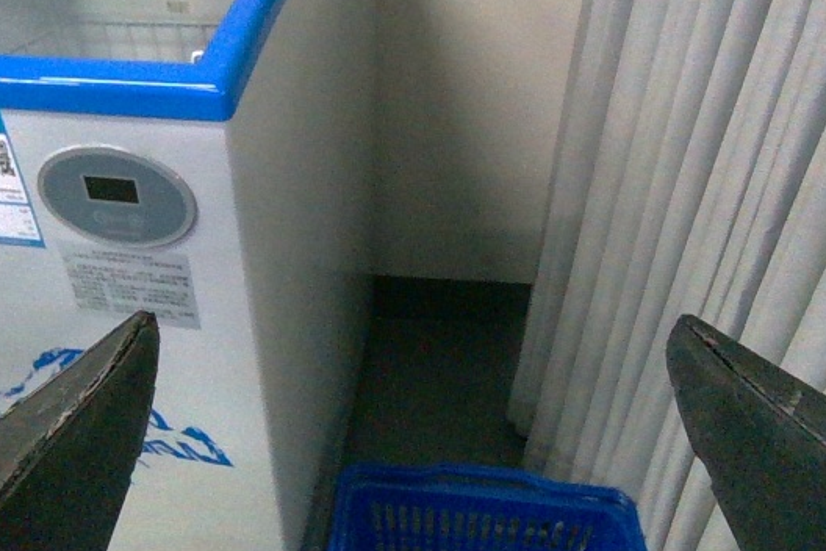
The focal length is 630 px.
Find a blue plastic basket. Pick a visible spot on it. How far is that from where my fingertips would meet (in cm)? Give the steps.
Where the fingertips would meet: at (405, 336), depth: about 10.0 cm
Blue plastic basket: at (482, 520), depth: about 70.8 cm
Ahead = object depth - fingertip depth = 70.8 - 10.0 = 60.8 cm
Right of the fingertips: about 13.6 cm
Down from the fingertips: about 34.8 cm
Total distance = sqrt(ahead^2 + right^2 + down^2) = sqrt(60.8^2 + 13.6^2 + 34.8^2) = 71.4 cm
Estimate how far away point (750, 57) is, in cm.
47.2
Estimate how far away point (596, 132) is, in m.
0.732
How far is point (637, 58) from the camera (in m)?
0.625
